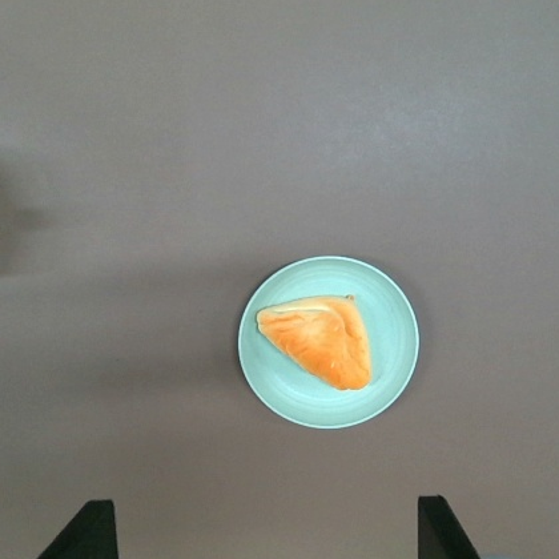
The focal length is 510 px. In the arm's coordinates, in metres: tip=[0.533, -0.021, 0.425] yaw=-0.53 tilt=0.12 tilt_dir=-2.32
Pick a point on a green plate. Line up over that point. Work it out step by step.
Green plate: at (290, 390)
Going straight down, the gripper lands at: (306, 273)
Error right in the picture ≈ -0.020 m
Error up in the picture ≈ -0.136 m
Picture right, in the arm's axes = (cos(yaw), sin(yaw)) = (cos(-0.53), sin(-0.53)) = (0.863, -0.506)
Picture up, in the arm's axes = (-sin(yaw), cos(yaw)) = (0.506, 0.863)
Move = error right × picture right + error up × picture up = -0.020 × (0.863, -0.506) + (-0.136) × (0.506, 0.863) = (-0.086, -0.107) m
Goal = tip + move = (0.533, -0.021) + (-0.086, -0.107) = (0.447, -0.128) m
Length of the move = √((-0.086)² + (-0.107)²) = 0.137 m
Lined up already (within 0.02 m)? 0.137 ≥ 0.02, so no
